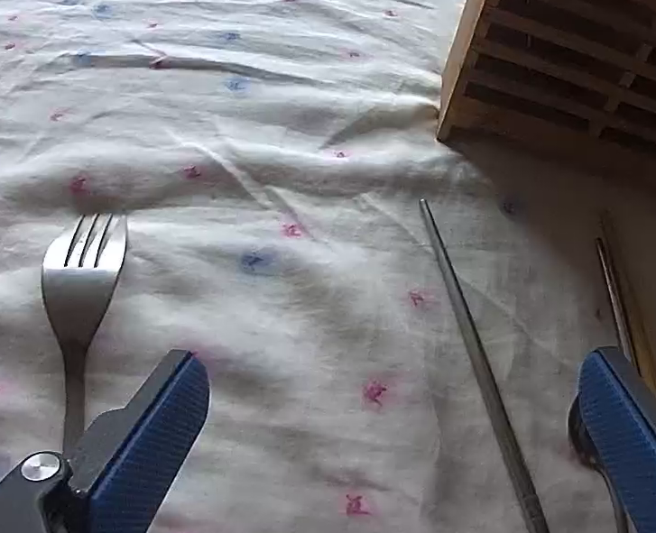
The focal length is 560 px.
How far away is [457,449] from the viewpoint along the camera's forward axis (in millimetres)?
168

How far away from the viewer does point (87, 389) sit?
0.526 feet

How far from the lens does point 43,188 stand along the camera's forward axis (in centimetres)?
19.7

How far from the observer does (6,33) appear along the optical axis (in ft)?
0.806

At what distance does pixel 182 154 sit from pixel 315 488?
136mm

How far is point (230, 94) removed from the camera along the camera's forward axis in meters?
0.241

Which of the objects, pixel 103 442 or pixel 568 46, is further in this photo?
pixel 568 46

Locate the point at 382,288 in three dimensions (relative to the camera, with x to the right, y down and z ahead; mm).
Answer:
(19, 8, 198)

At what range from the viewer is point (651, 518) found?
72mm

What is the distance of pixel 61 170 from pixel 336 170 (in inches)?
4.41

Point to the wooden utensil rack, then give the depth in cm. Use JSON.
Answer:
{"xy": [606, 47], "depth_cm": 19.2}

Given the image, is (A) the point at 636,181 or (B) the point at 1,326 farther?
(A) the point at 636,181

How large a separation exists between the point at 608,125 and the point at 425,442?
0.537 ft

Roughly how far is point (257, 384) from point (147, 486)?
0.276ft

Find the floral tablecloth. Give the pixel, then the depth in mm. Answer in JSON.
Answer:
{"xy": [200, 47], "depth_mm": 258}

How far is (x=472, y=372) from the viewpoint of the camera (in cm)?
18.5

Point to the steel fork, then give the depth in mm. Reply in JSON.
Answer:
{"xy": [83, 281], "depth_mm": 172}

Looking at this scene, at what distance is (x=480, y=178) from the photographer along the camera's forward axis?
236 mm

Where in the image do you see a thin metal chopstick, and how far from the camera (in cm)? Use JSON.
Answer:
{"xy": [506, 443], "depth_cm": 17.1}

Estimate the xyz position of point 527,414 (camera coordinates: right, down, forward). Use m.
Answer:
(0.067, 0.052, 0.178)

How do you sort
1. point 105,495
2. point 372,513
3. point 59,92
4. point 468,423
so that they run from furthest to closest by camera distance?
1. point 59,92
2. point 468,423
3. point 372,513
4. point 105,495
